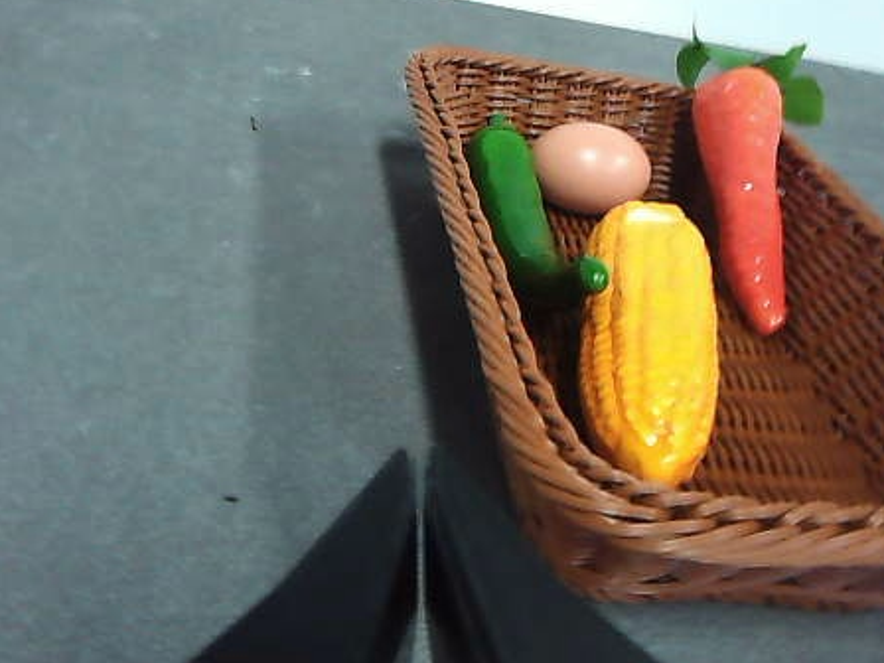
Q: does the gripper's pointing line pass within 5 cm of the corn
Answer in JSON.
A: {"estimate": false}
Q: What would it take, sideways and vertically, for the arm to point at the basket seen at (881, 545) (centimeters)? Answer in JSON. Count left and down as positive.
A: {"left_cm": -11.1, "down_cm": 7.2}
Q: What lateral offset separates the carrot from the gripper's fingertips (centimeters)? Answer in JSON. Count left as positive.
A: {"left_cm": -14.6}
